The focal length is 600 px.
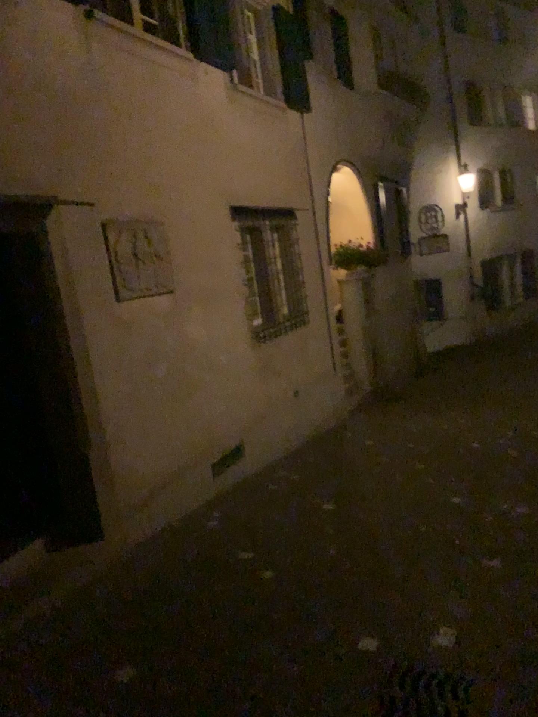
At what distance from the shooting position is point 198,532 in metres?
4.56

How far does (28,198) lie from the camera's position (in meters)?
3.74

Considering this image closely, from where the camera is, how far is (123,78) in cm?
472

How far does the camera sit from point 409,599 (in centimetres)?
333

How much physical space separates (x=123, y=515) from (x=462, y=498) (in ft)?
8.77

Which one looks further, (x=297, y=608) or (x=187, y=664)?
(x=297, y=608)

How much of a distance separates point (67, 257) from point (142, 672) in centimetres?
257

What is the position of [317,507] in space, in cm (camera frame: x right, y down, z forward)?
(40, 128, 492)

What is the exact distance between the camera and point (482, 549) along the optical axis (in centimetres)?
391

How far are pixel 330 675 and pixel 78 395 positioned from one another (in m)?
2.39

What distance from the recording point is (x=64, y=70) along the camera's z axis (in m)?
4.13

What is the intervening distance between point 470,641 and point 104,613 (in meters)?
1.97

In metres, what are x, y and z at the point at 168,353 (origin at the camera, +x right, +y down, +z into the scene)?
(-0.83, 0.02, 4.98)

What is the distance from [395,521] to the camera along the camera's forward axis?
4516 mm

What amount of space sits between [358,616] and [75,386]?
2303 millimetres

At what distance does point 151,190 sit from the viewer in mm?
4938

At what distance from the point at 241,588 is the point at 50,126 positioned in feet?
10.5

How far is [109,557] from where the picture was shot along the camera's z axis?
4.07 m

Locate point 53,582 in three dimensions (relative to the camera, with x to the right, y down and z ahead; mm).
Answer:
(-1321, 1429, 3699)
